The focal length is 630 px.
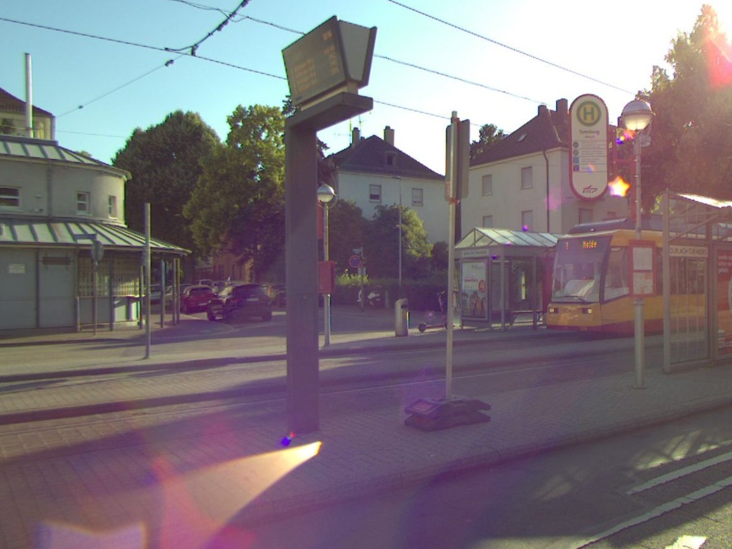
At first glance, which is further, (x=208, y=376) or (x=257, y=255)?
(x=257, y=255)

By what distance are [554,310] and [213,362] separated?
9.12 metres

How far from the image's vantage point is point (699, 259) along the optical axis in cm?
967

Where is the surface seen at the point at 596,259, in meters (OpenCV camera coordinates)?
(6.66, -0.41, 17.64)

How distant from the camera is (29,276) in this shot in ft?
67.8

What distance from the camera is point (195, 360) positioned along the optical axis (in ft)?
41.7

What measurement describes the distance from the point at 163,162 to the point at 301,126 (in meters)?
66.7

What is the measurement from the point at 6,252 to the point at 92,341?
3905mm

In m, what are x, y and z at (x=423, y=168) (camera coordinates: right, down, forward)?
(5.45, -9.43, 58.54)

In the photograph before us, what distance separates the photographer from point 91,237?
20.0 meters

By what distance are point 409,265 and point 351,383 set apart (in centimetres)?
3909

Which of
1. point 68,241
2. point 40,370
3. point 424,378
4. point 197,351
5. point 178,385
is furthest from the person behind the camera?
point 68,241

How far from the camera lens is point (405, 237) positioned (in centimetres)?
4990

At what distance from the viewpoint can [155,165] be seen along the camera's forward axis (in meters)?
66.0

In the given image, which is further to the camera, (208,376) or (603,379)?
(208,376)

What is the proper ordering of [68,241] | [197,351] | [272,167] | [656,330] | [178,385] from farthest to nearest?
1. [272,167]
2. [68,241]
3. [656,330]
4. [197,351]
5. [178,385]

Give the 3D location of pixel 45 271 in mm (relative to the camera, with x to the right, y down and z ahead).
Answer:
(-9590, -65, 20885)

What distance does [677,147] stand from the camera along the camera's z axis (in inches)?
1093

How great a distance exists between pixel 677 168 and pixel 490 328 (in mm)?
13706

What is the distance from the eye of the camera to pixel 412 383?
943cm

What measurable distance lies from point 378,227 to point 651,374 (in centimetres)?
4165

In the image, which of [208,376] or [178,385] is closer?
[178,385]

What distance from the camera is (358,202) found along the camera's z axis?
180 ft
